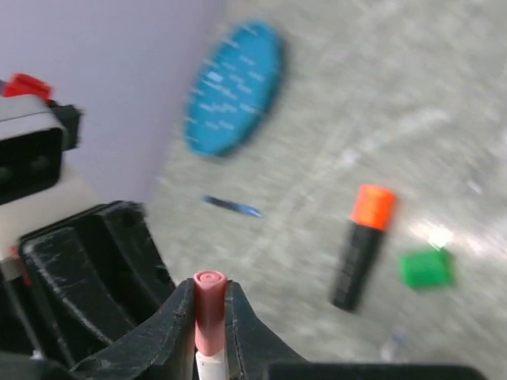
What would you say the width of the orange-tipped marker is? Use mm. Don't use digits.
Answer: Twenty-seven millimetres
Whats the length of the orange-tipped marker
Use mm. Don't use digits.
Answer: One hundred six millimetres
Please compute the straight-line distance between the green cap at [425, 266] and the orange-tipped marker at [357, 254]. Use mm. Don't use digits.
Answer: Fifty-eight millimetres
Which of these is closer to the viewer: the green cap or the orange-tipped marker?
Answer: The green cap
